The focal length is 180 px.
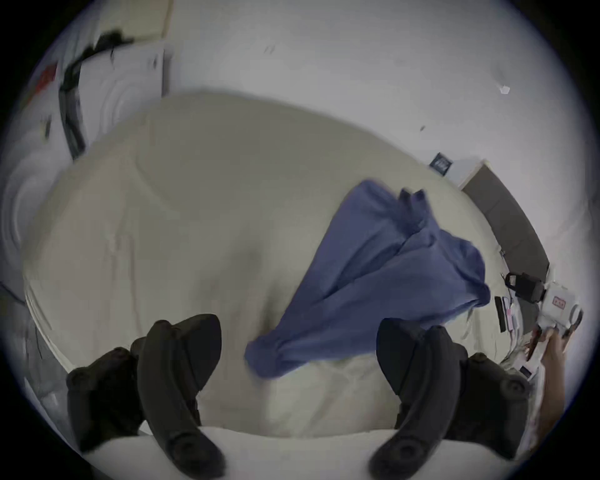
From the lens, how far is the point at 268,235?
259 millimetres

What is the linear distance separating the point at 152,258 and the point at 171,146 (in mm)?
295

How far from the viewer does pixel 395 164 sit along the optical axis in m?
0.620

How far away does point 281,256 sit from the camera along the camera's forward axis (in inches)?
9.77

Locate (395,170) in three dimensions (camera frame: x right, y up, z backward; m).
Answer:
(0.359, 0.266, -0.576)

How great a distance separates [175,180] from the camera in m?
0.261

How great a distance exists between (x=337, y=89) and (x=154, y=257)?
104.8cm

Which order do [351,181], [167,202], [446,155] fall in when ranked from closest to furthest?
1. [167,202]
2. [351,181]
3. [446,155]

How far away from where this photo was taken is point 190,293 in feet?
0.605

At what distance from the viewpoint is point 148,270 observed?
177mm

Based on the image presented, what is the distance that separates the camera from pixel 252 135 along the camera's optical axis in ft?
1.339

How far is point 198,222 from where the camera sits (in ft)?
0.774

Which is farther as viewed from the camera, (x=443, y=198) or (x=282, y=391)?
(x=443, y=198)

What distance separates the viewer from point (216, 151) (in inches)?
13.11

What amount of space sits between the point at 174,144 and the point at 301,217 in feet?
1.172

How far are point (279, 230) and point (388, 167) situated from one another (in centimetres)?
53.2

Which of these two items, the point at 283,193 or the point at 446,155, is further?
the point at 446,155

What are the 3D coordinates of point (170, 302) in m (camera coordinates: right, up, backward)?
(-0.158, -0.075, -0.170)

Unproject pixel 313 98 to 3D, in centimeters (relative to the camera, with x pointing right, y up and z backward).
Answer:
(7.0, 77.1, -76.2)

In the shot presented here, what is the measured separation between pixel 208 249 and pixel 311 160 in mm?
323

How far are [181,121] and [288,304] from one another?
0.594m

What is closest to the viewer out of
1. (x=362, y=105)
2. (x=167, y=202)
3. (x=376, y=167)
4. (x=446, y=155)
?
(x=167, y=202)

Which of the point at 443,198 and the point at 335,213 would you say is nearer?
the point at 335,213
